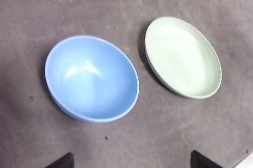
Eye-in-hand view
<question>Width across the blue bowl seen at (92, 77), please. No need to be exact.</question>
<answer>Probably around 5 inches.</answer>
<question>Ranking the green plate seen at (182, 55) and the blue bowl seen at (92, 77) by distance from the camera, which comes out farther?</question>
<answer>The green plate, I'd say.</answer>
